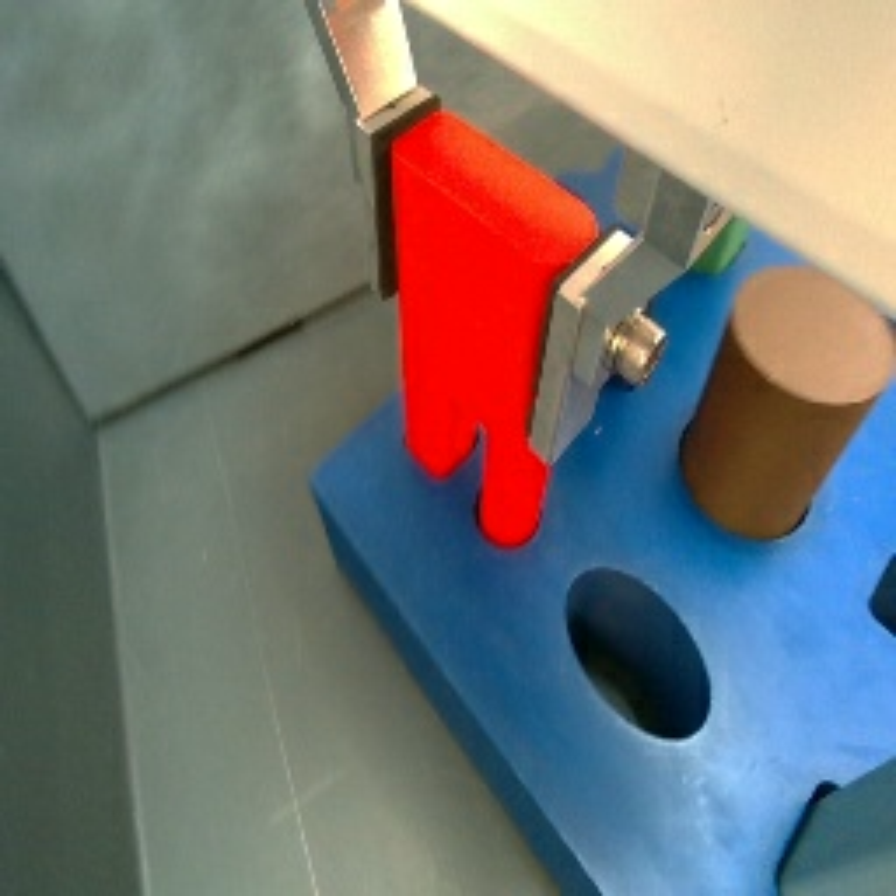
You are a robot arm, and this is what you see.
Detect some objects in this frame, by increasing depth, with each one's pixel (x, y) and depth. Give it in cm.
brown cylinder: [799, 362], 14.0 cm
blue board with holes: [656, 698], 19.1 cm

